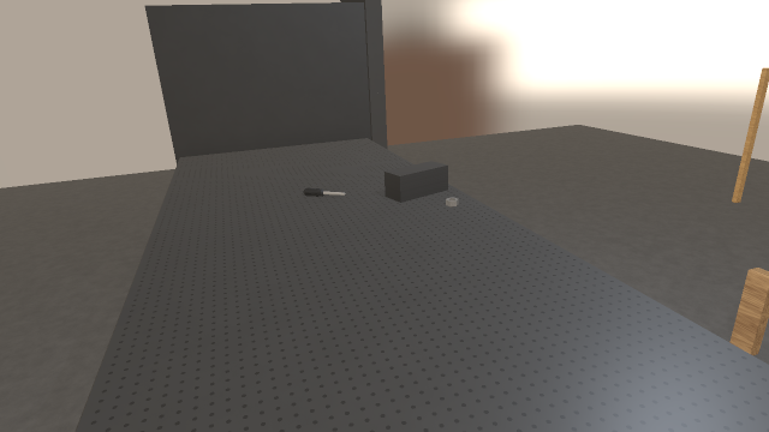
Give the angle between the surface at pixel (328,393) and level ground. Roughly 0 degrees.
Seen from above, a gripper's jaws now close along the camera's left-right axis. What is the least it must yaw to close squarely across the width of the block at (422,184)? Roughly 56 degrees.
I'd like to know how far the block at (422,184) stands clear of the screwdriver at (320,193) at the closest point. Roughly 7.4 cm.
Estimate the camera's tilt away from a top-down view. Roughly 70 degrees.
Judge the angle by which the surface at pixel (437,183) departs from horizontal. Roughly 90 degrees.
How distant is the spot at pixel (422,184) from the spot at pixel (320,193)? Roughly 19.2 cm.
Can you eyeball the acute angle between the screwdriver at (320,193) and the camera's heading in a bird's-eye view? Roughly 72 degrees.
